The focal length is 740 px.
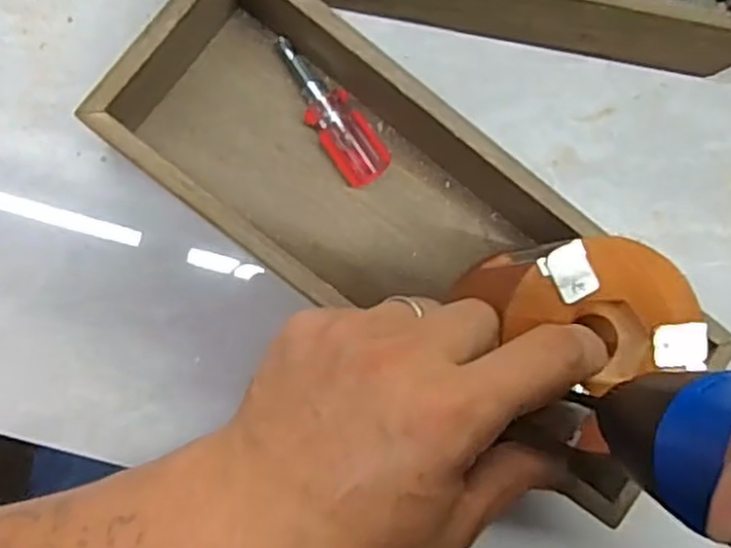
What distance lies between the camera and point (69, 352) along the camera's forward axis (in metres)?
0.35

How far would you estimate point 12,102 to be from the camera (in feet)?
1.15

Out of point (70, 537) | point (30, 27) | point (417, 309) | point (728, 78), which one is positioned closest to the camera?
point (70, 537)

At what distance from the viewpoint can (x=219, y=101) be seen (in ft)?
1.17

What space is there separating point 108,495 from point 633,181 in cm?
29.3

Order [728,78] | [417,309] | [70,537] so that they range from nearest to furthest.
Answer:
[70,537] < [417,309] < [728,78]

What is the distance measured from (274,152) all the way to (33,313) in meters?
0.14

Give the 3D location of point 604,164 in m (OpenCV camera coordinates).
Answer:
(0.127, -0.059, 0.386)

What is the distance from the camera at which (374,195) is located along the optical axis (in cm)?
36.5

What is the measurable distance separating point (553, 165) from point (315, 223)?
128mm

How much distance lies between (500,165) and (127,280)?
0.18 meters

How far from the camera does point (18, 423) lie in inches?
13.62

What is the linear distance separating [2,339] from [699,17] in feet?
1.15

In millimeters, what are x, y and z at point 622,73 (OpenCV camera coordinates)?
(139, -108, 392)

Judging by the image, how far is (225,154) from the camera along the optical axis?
0.36m

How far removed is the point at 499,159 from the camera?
1.028ft

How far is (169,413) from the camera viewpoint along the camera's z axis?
0.35 m

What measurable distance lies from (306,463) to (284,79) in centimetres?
20.1

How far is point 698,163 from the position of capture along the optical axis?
0.39m

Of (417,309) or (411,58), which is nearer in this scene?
(417,309)

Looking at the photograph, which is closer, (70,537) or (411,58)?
(70,537)

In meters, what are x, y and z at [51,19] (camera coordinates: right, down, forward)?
(-0.151, -0.123, 0.355)
